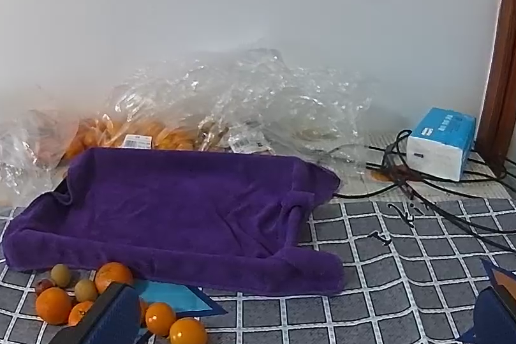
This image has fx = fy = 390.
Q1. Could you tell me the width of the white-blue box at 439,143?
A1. Around 9.1 cm

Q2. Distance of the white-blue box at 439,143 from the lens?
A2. Around 55.6 cm

